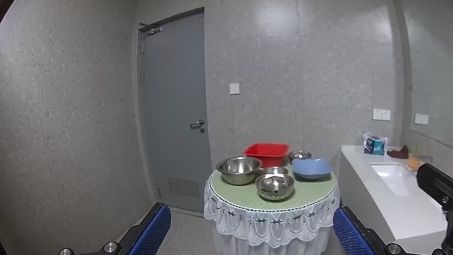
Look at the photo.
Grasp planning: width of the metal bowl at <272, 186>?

11.7 cm.

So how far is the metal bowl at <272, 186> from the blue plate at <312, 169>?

23.4 cm.

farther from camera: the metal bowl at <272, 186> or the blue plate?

The blue plate.

